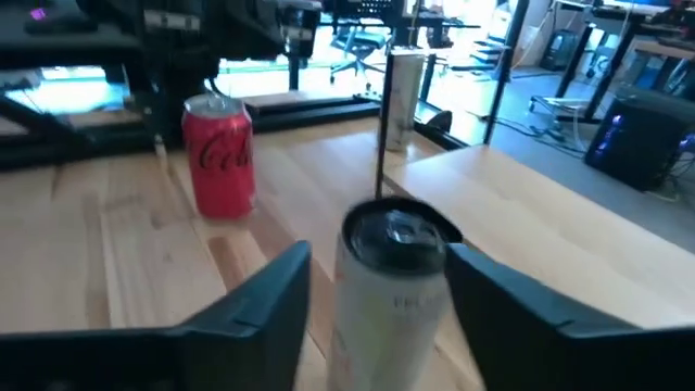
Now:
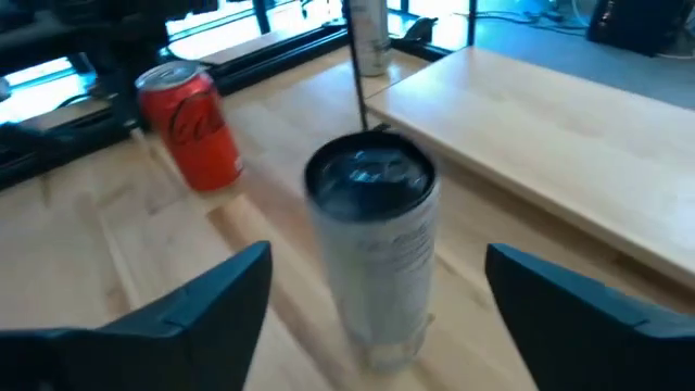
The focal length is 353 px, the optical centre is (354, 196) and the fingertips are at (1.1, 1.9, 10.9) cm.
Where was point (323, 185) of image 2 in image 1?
[356, 236]
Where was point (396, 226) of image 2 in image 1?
[421, 286]
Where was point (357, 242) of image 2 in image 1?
[386, 296]
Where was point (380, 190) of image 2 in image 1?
[410, 251]
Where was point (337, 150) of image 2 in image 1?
[373, 207]
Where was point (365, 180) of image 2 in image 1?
[400, 240]
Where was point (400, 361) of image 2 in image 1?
out of view
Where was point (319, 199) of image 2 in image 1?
[353, 248]
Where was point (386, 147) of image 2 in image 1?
[415, 214]
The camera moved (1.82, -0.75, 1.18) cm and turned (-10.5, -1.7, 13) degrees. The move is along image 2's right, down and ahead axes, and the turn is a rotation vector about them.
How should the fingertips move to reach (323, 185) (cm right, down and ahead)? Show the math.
Same point in image 1: (356, 236)
Lens distortion: small
Without the rotation = (356, 236) rotated by (10.5, 1.7, -13) degrees = (368, 169)
Shift in x = 368 − 323 = 45 px
Pixels from centre = 368 − 354 = 14 px
Depth = (focal length × move right − pixels from centre × move ahead) / shift = (353 × 1.82 − 14 × 1.18) / 45 = (642.46 − 16.52) / 45 = 625.94 / 45 = 13.9 cm
Right of the camera = (x − centre x) × depth / focal length = (323 − 354) × 13.9 / 353 = -1.2 cm
Down from the camera = (y − centre y) × depth / focal length = (185 − 196) × 13.9 / 353 = -0.4 cm
From the fingertips = (right, down, depth) − fingertips = (-1.2, -0.4, 13.9) − (1.1, 1.9, 10.9) = (-2.3, -2.3, 3.0) cm
Is that point where the fingertips would close? no
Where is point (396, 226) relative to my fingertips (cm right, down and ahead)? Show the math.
Same point in image 1: (421, 286)
Lens distortion: small
Without the rotation = (421, 286) rotated by (10.5, 1.7, -13) degrees = (441, 202)
Shift in x = 441 − 396 = 45 px
Pixels from centre = 441 − 354 = 87 px
Depth = (focal length × move right − pixels from centre × move ahead) / shift = (353 × 1.82 − 87 × 1.18) / 45 = (642.46 − 102.66) / 45 = 539.8 / 45 = 12.0 cm
Right of the camera = (x − centre x) × depth / focal length = (396 − 354) × 12.0 / 353 = 1.4 cm
Down from the camera = (y − centre y) × depth / focal length = (226 − 196) × 12.0 / 353 = 1.0 cm
From the fingertips = (right, down, depth) − fingertips = (1.4, 1.0, 12.0) − (1.1, 1.9, 10.9) = (0.3, -0.9, 1.1) cm
Is that point where the fingertips would close? maybe
